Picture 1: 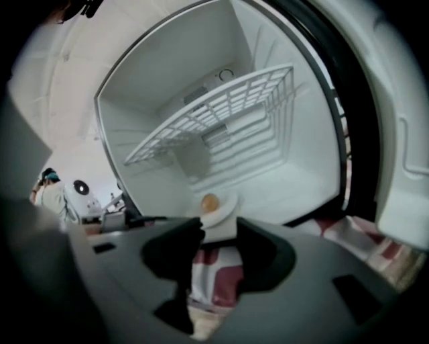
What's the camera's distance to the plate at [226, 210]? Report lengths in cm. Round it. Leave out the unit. 22
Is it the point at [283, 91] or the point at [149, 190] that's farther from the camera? point at [149, 190]
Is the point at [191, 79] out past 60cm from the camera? No.
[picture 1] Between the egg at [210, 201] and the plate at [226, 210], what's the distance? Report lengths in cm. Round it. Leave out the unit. 5
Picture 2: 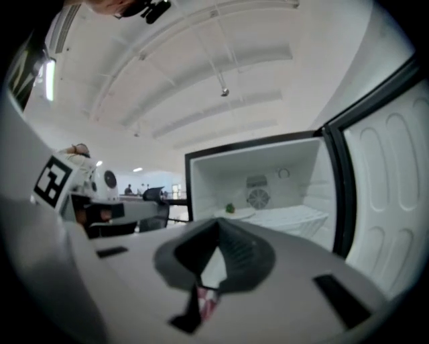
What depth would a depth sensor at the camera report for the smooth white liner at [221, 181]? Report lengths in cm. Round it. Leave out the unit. 45
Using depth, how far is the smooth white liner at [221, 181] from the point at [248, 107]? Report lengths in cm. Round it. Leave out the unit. 333
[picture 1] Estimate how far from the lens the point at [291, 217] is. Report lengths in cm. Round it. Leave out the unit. 13
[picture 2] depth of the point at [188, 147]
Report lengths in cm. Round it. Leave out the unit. 431
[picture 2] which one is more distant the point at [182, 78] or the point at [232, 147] point at [182, 78]
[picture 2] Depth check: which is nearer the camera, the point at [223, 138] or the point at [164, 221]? point at [164, 221]
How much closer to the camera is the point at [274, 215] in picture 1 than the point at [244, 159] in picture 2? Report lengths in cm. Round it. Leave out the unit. 14
